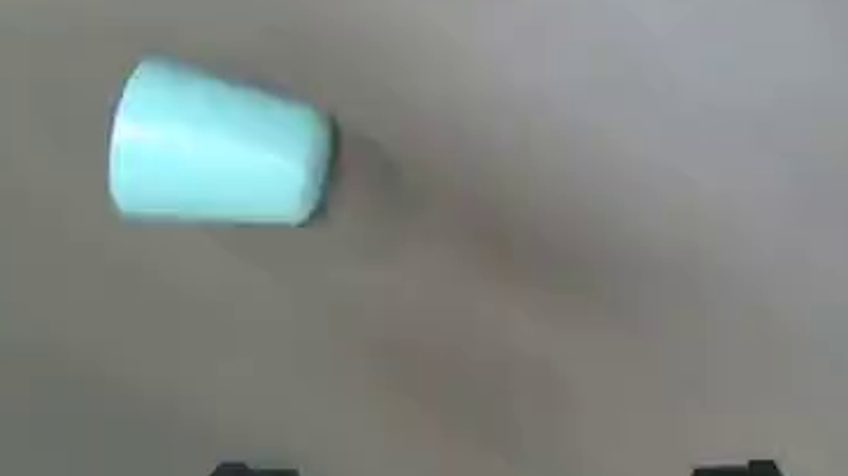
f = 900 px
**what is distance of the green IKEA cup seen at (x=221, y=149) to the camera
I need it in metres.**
It's about 0.407m away.

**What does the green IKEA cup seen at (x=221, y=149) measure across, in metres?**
0.068m, roughly.

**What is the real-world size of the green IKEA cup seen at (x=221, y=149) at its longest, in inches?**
3.9in, roughly.

